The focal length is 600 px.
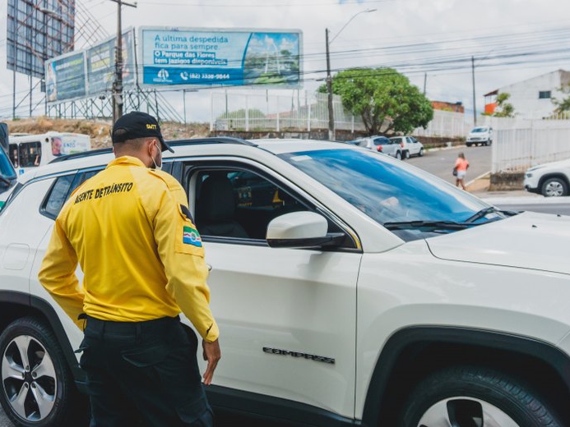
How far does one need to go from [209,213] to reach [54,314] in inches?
43.8

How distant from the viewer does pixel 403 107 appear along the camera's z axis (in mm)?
39082

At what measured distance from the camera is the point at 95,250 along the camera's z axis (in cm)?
230

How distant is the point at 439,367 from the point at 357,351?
343 mm

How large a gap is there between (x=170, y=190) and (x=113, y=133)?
14.3 inches

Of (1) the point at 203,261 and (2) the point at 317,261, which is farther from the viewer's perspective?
(2) the point at 317,261

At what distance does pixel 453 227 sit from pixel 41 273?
1888mm

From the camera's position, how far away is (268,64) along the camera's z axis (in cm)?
3925

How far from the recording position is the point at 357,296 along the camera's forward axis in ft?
8.32

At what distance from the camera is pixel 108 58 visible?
41.4 m

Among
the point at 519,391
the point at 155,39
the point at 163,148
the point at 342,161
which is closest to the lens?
the point at 519,391

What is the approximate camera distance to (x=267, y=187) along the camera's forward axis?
11.6 feet

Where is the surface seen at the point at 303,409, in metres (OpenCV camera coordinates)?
(0.08, 0.88, 2.70)

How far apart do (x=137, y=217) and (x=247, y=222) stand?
1.39 metres

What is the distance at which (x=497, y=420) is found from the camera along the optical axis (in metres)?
2.23

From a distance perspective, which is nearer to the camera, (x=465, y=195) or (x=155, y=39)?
(x=465, y=195)

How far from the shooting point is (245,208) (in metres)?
3.60

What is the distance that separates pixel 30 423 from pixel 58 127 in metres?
42.1

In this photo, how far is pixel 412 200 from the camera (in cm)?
310

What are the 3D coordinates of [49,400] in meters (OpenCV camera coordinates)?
(-1.40, 1.12, 3.66)

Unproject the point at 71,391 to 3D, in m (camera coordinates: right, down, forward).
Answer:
(-1.25, 1.05, 3.60)

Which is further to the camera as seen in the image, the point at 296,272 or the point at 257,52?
the point at 257,52

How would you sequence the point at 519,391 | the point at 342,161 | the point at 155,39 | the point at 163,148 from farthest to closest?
the point at 155,39 → the point at 342,161 → the point at 163,148 → the point at 519,391
